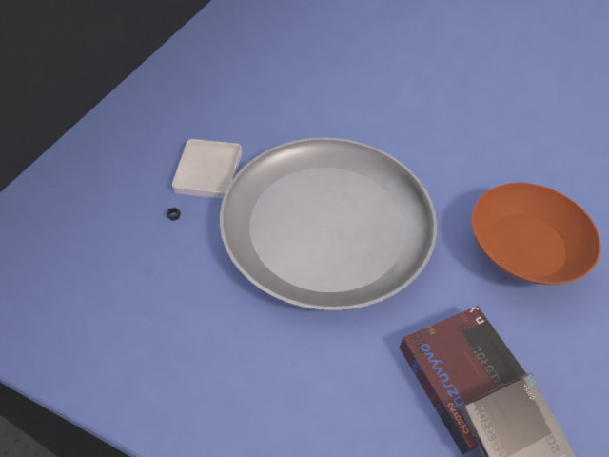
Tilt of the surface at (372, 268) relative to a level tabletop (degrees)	0
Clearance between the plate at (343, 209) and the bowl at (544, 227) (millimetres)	35
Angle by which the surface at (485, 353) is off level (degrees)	0
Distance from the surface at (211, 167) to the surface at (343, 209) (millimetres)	165
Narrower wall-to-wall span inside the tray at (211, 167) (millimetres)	63
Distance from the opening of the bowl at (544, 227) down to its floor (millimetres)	26
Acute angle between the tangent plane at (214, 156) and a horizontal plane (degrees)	0
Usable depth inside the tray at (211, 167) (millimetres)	8
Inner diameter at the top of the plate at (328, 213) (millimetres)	222
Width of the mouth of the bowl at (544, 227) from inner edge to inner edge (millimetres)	125
